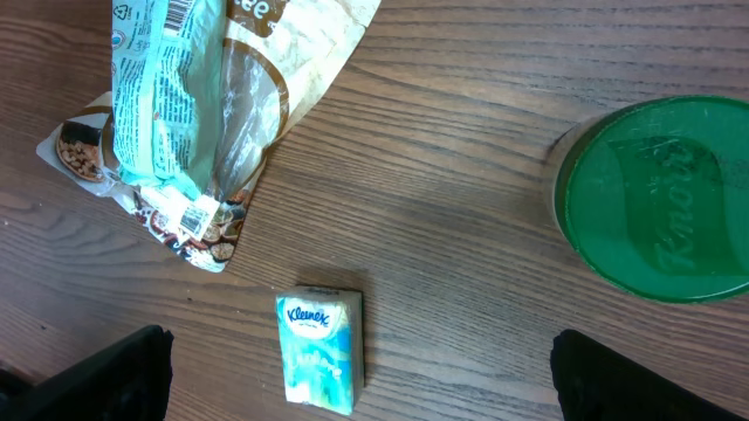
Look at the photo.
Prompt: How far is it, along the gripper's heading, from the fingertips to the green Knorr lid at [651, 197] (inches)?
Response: 1.5 in from the fingertips.

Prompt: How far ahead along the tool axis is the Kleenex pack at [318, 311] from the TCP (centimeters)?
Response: 11.3 cm along the approach axis.

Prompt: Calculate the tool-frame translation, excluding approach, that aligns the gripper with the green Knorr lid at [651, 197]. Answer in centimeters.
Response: Move 8.8 cm to the right and 2.5 cm up.

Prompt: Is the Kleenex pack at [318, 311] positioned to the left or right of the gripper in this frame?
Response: Left for the Kleenex pack at [318, 311].

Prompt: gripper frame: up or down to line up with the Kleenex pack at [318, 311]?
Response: In the gripper's own frame, the vertical direction toward the Kleenex pack at [318, 311] is down.

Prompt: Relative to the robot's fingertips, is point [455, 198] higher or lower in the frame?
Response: In the frame, point [455, 198] appears higher than the robot's fingertips.

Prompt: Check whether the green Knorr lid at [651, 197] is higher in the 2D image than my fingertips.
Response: Yes.

